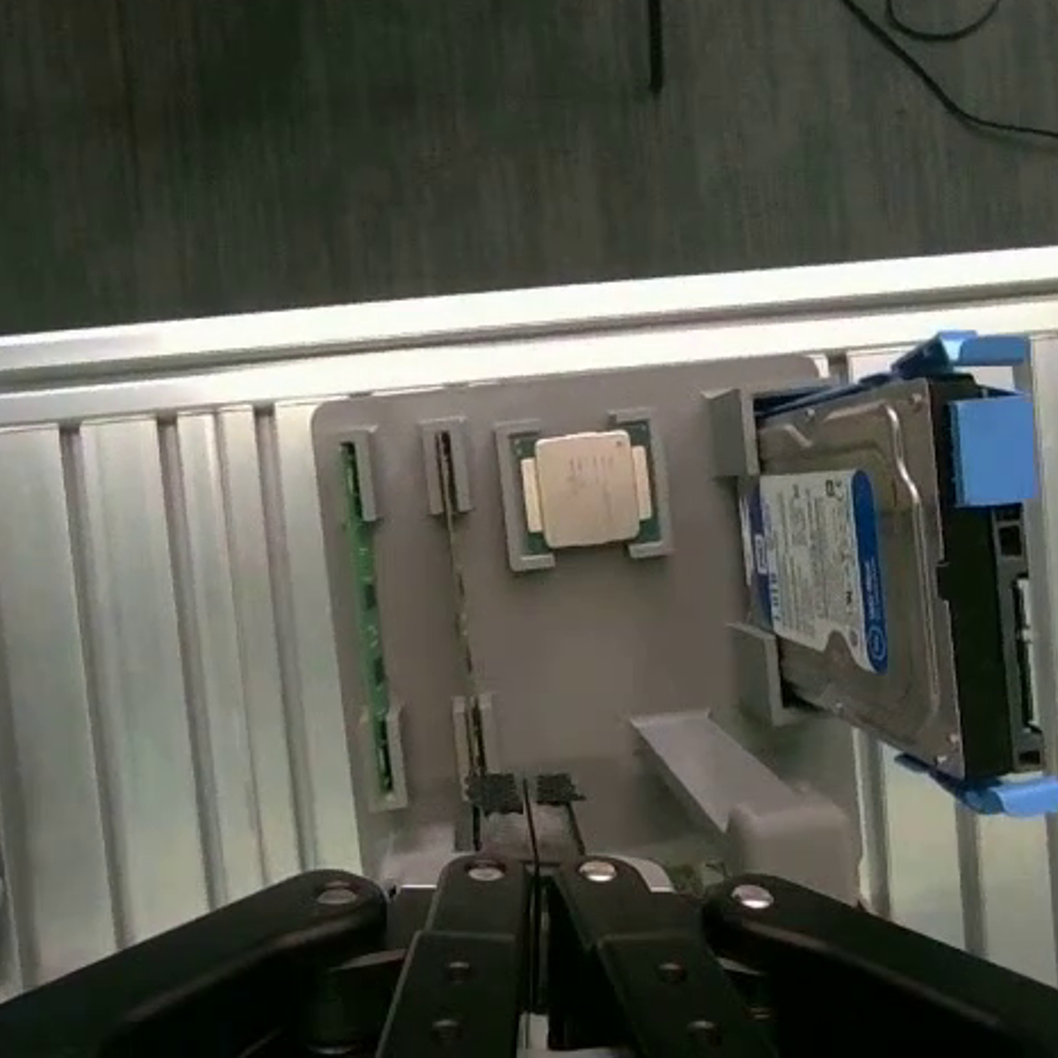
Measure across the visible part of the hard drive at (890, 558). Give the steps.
Physical span ≈ 10.1 cm
Edge pixels: (886, 380), (896, 744)
Apparent span = √((896 - 886)² + (744 - 380)²) = 364 px
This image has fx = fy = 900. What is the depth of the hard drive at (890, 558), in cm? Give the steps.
Depth = focal length × physical span / apparent span = 900 × 10.1 / 364 = 25.0 cm
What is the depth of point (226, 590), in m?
0.366
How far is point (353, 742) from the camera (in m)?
0.364
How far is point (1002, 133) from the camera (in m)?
1.267
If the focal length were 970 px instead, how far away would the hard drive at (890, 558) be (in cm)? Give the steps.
Depth = focal length × physical span / apparent span = 970 × 10.1 / 364 = 26.9 cm
